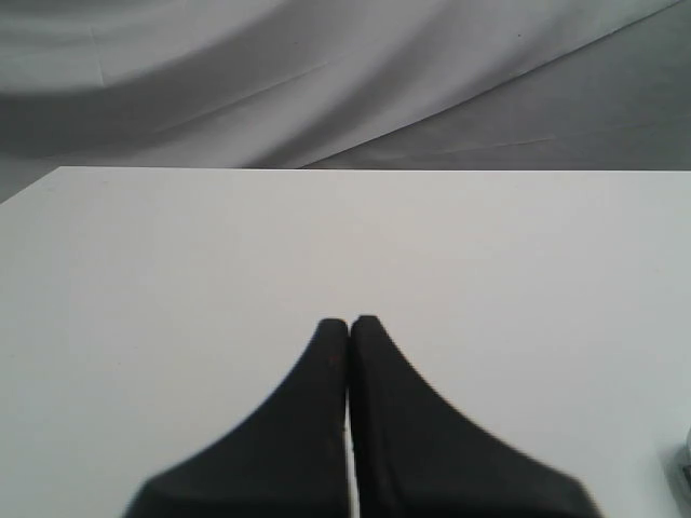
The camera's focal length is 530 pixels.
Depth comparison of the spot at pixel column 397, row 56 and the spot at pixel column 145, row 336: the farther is the spot at pixel column 397, row 56.
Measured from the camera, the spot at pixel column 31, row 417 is 0.360 metres away.
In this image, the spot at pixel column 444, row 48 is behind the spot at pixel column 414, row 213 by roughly 0.490 metres.
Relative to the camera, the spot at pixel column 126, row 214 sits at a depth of 0.611 metres.
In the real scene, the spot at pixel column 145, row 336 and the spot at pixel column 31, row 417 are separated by 0.092 metres, point to point.
